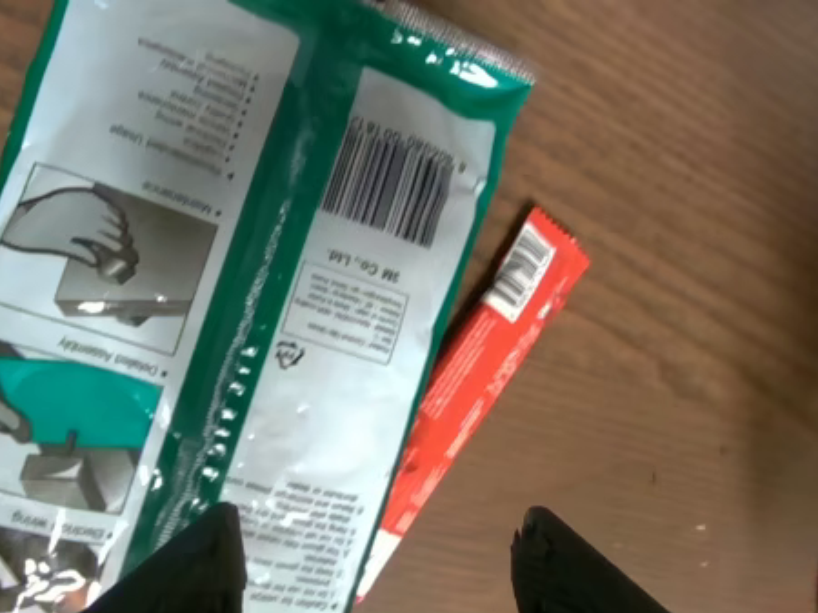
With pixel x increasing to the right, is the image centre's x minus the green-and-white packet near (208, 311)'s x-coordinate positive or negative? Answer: positive
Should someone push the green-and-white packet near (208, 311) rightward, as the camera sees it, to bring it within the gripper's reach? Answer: yes
